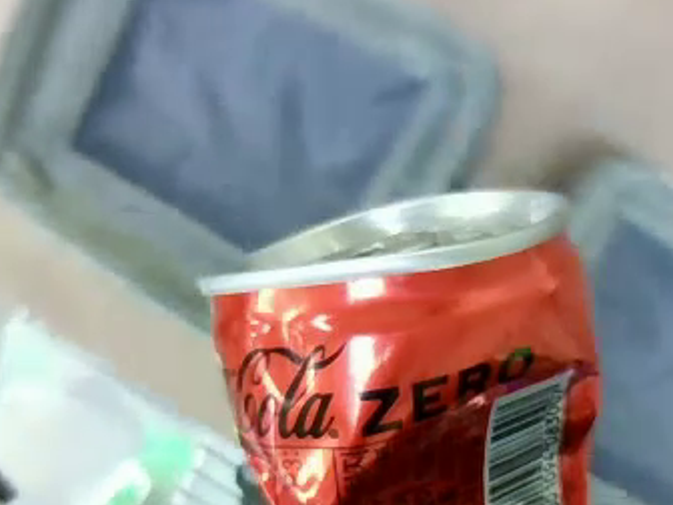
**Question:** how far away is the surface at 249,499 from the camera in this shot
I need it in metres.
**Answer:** Approximately 0.651 metres.

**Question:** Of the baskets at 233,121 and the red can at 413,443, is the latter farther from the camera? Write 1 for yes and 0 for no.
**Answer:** 0

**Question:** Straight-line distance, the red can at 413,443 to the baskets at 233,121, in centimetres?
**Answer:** Approximately 40.2 centimetres.

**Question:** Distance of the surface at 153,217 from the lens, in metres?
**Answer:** Approximately 0.498 metres.

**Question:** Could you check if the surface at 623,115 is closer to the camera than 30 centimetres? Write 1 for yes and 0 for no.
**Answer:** 0

